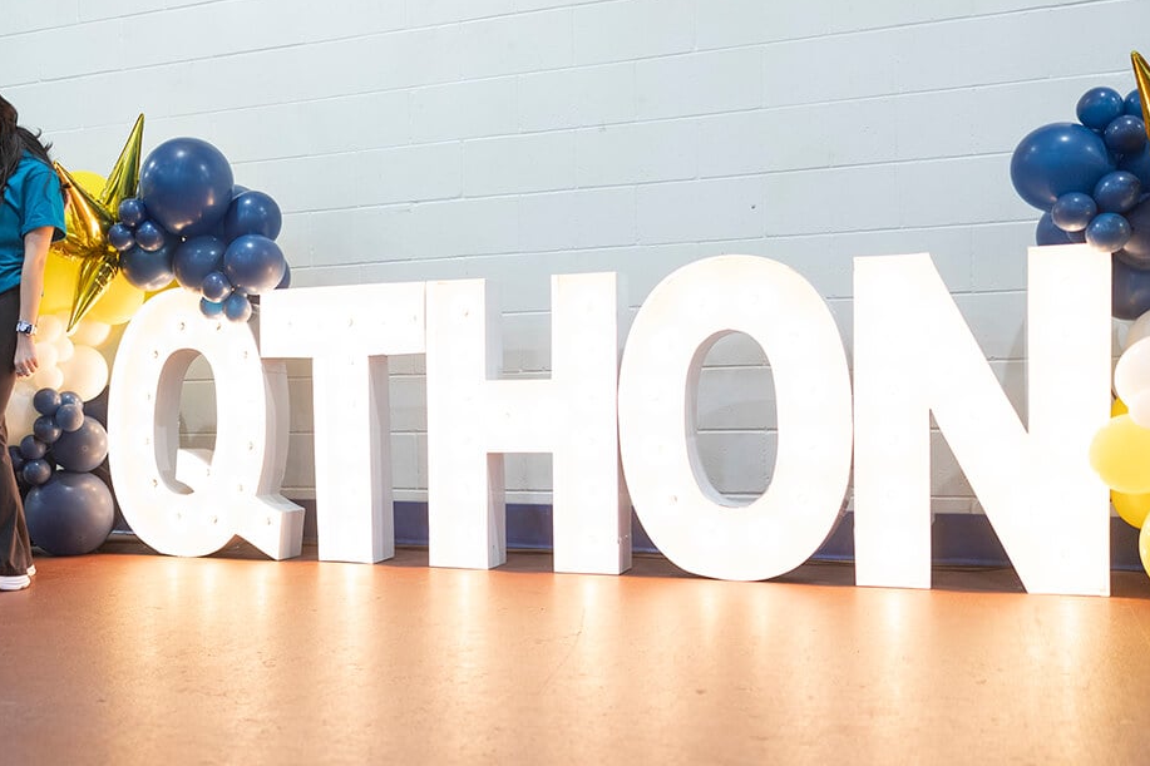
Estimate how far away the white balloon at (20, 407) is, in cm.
361.9
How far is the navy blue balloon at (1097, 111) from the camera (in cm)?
274.6
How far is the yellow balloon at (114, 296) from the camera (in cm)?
368.6
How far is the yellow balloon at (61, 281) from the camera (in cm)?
355.3
